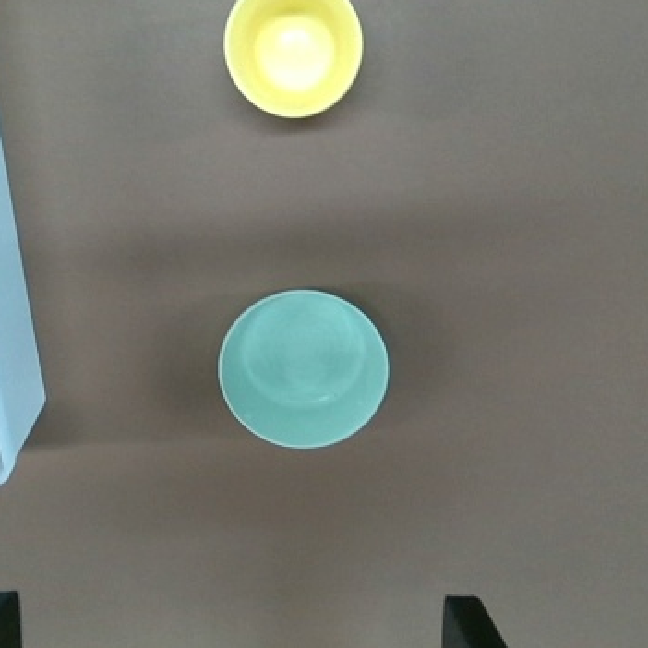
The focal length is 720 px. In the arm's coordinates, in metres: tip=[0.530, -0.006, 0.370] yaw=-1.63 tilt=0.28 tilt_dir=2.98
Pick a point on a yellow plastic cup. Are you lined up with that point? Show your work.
Yellow plastic cup: at (294, 43)
Going straight down, the gripper lands at: (281, 232)
Gap right in the image ≈ 0.012 m
Gap up in the image ≈ 0.127 m
Image right, in the arm's axes = (cos(yaw), sin(yaw)) = (cos(-1.63), sin(-1.63)) = (-0.059, -0.998)
Image up, in the arm's axes = (-sin(yaw), cos(yaw)) = (0.998, -0.059)
Move = gap right * image right + gap up * image up = 0.012 * (-0.059, -0.998) + 0.127 * (0.998, -0.059) = (0.126, -0.019) m
Goal = tip + move = (0.530, -0.006) + (0.126, -0.019) = (0.656, -0.025) m
Distance to move = sqrt(0.126^2 + (-0.019)^2) = 0.127 m
Lined up (within 0.02 m)? 0.127 >= 0.02, so no
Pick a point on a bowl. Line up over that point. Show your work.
Bowl: at (301, 364)
Going straight down, the gripper lands at: (281, 232)
Gap right in the image ≈ 0.014 m
Gap up in the image ≈ -0.103 m
Image right, in the arm's axes = (cos(yaw), sin(yaw)) = (cos(-1.63), sin(-1.63)) = (-0.059, -0.998)
Image up, in the arm's axes = (-sin(yaw), cos(yaw)) = (0.998, -0.059)
Move = gap right * image right + gap up * image up = 0.014 * (-0.059, -0.998) + (-0.103) * (0.998, -0.059) = (-0.104, -0.008) m
Goal = tip + move = (0.530, -0.006) + (-0.104, -0.008) = (0.426, -0.014) m
Distance to move = sqrt((-0.104)^2 + (-0.008)^2) = 0.104 m
Lined up already (within 0.02 m)? 0.104 >= 0.02, so no
